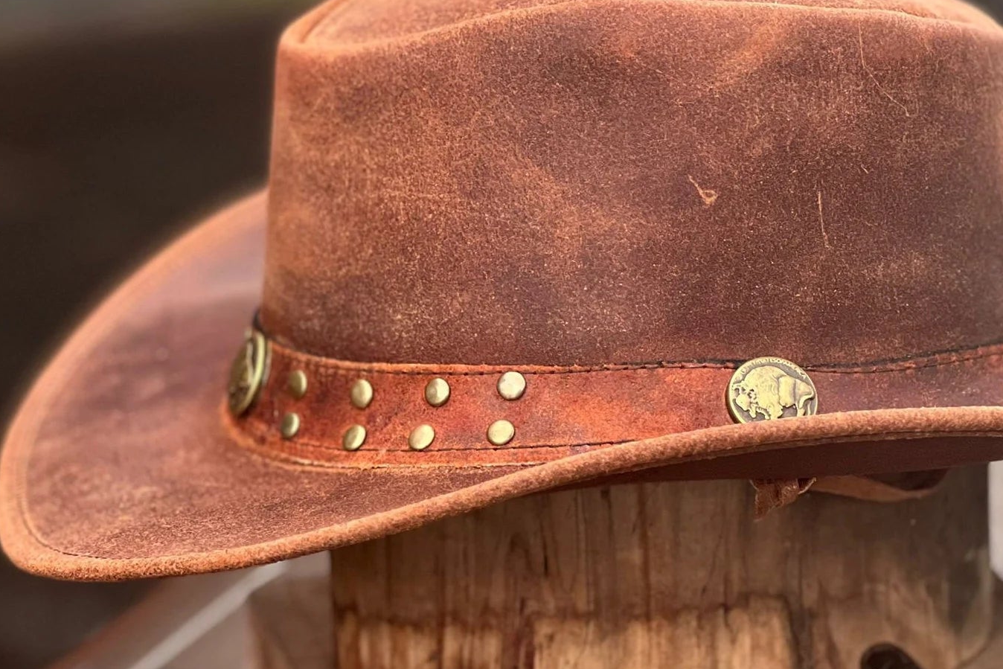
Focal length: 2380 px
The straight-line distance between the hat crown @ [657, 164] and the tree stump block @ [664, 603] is 0.114 meters.
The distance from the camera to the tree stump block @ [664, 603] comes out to 0.596 meters.
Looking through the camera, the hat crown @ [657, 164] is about 0.554 meters away.
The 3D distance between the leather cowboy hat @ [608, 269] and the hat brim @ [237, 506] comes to 0.109 meters.
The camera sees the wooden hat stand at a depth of 0.602 meters.
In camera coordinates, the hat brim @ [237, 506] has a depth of 0.577 meters.
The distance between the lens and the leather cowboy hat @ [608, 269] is 0.555 meters.
